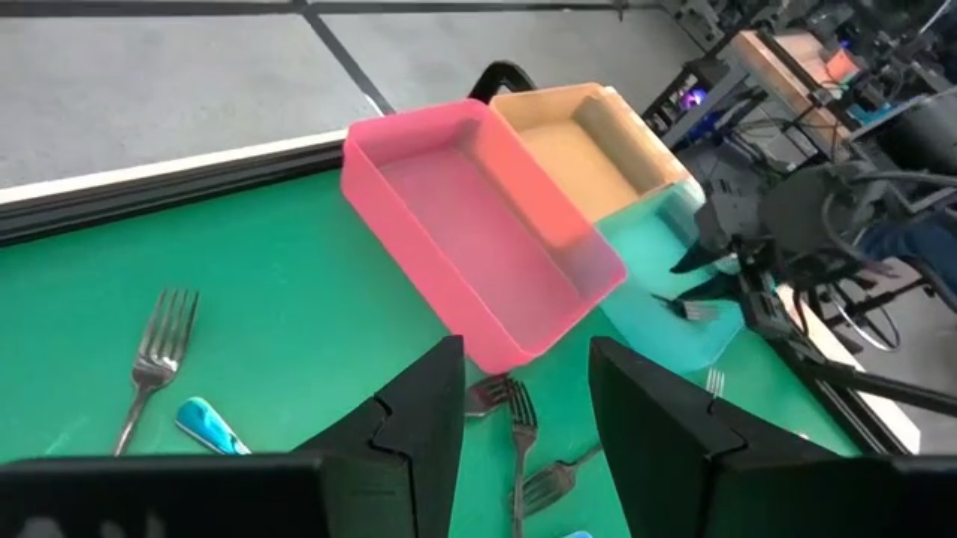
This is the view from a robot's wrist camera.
If you stood in front of the camera facing into its lens, which hand would be on the side of the thin dark fork near 165,341: left or right?
Answer: right
If the thin dark fork near 165,341 were pushed directly toward the centre of the photo, which way would it move in the image, left or right?
Answer: right
